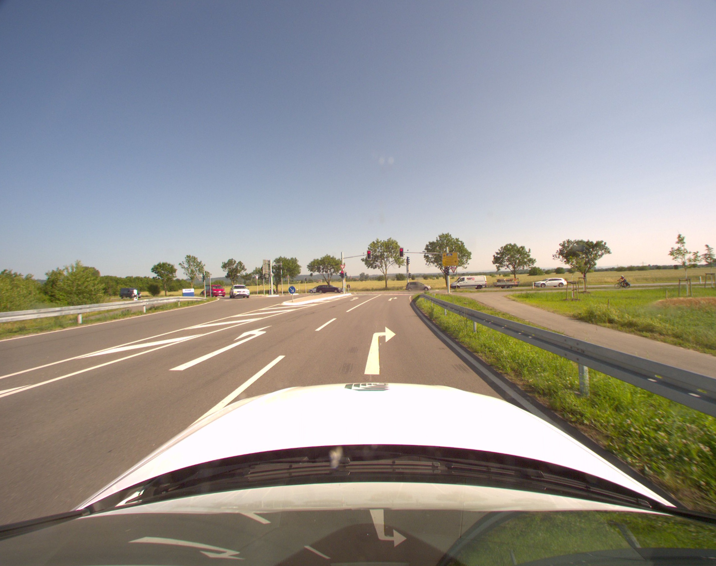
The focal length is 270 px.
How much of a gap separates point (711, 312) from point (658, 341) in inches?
314

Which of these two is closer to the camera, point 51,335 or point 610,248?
point 51,335

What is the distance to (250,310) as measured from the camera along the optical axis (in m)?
16.0

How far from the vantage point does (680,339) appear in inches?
442

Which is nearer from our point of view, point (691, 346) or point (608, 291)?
point (691, 346)

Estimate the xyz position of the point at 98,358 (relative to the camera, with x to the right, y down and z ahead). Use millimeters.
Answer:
(-5589, 1609, 5667)

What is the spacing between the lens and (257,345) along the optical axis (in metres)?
6.70

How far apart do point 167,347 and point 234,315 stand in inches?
285

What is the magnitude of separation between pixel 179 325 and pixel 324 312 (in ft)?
21.7

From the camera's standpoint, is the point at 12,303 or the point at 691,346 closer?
the point at 691,346

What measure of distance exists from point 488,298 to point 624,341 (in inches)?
637

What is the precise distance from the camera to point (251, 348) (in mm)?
6407

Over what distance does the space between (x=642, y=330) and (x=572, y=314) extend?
4376mm

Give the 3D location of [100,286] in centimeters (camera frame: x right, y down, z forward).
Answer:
(-3161, 61, 3224)

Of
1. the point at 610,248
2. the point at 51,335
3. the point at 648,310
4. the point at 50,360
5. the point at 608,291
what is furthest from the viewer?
the point at 610,248

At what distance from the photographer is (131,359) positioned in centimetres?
551

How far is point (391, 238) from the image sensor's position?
63681 millimetres

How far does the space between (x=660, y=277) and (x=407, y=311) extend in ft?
244

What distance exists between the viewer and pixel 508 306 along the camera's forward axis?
2186 cm

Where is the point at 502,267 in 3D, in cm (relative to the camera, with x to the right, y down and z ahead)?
(3225, -327, 6184)

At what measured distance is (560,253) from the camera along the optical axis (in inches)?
2277

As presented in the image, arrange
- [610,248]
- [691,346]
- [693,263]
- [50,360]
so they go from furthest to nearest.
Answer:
[610,248] → [693,263] → [691,346] → [50,360]

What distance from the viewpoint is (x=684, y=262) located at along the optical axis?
2384 cm
